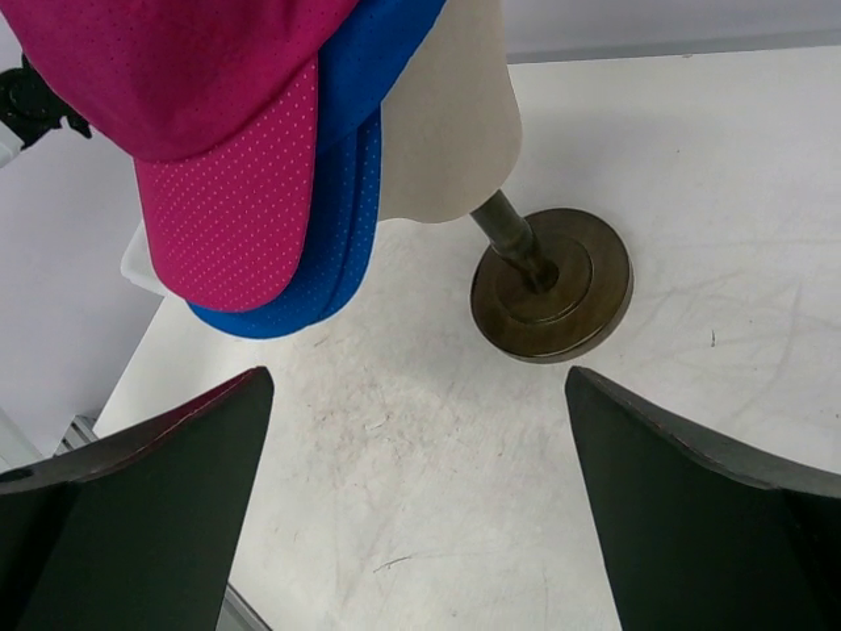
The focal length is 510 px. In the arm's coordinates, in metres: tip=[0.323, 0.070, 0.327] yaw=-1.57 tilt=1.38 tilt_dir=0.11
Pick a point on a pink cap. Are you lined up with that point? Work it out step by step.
Pink cap: pixel (203, 86)
Spot straight below the gripper: (625, 506)
Offset right in the picture ≈ -0.052 m
Offset up in the picture ≈ 0.098 m
Picture right, in the arm's axes = (cos(yaw), sin(yaw)) = (cos(-1.57), sin(-1.57)) = (0.001, -1.000)
Picture up, in the arm's axes = (-sin(yaw), cos(yaw)) = (1.000, 0.001)
Move = offset right × picture right + offset up × picture up = -0.052 × (0.001, -1.000) + 0.098 × (1.000, 0.001) = (0.098, 0.052) m
Target = tip + move = (0.323, 0.070) + (0.098, 0.052) = (0.421, 0.122) m
Distance to move = √(0.098² + 0.052²) = 0.111 m
Lined up (within 0.02 m)? 0.111 ≥ 0.02, so no
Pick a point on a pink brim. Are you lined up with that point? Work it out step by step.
Pink brim: pixel (226, 210)
Spot straight below the gripper: (625, 506)
Offset right in the picture ≈ -0.081 m
Offset up in the picture ≈ 0.084 m
Picture right, in the arm's axes = (cos(yaw), sin(yaw)) = (cos(-1.57), sin(-1.57)) = (0.001, -1.000)
Picture up, in the arm's axes = (-sin(yaw), cos(yaw)) = (1.000, 0.001)
Move = offset right × picture right + offset up × picture up = -0.081 × (0.001, -1.000) + 0.084 × (1.000, 0.001) = (0.084, 0.081) m
Target = tip + move = (0.323, 0.070) + (0.084, 0.081) = (0.407, 0.151) m
Distance to move = √(0.084² + 0.081²) = 0.117 m
Lined up (within 0.02 m)? 0.117 ≥ 0.02, so no
